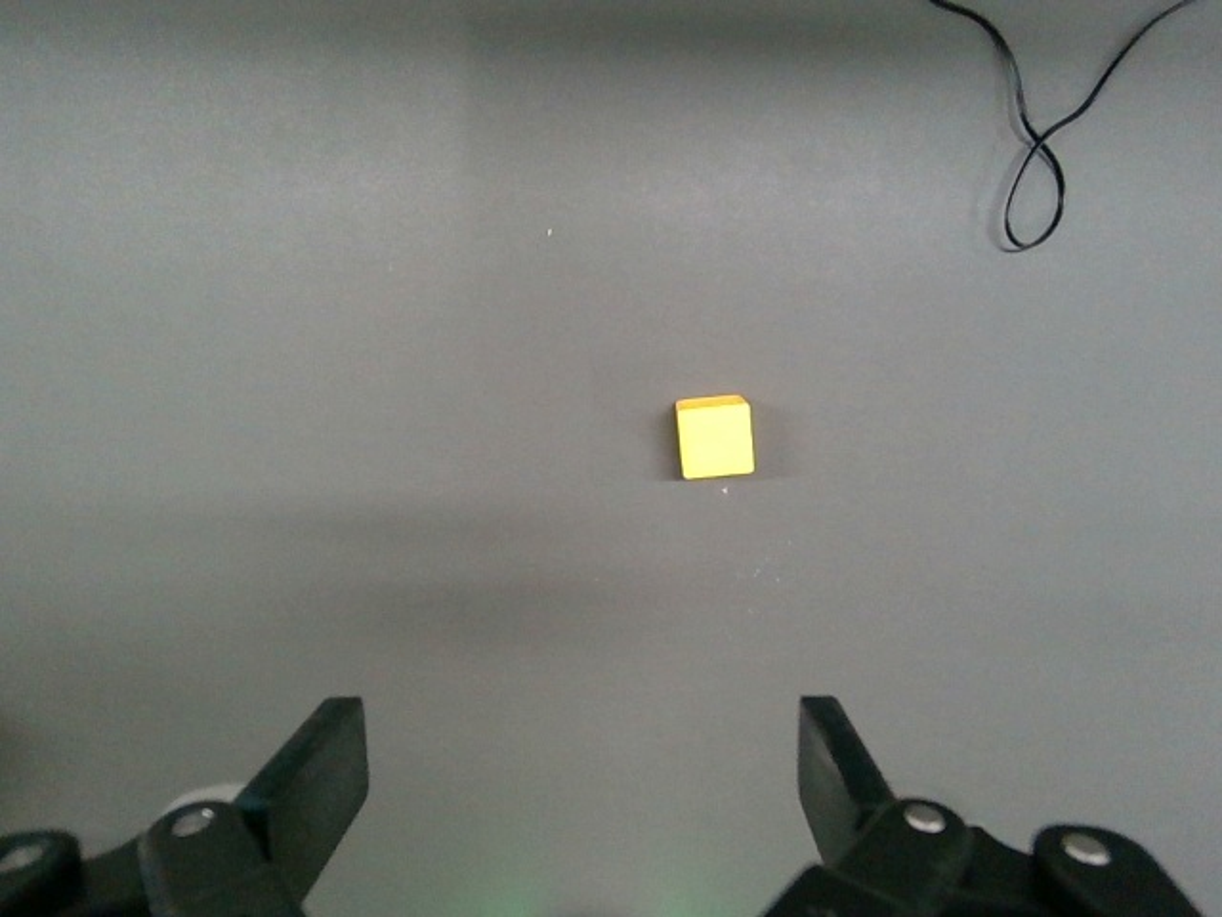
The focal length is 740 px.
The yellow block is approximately 5.1 cm in width.
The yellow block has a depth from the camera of 51.7 cm.
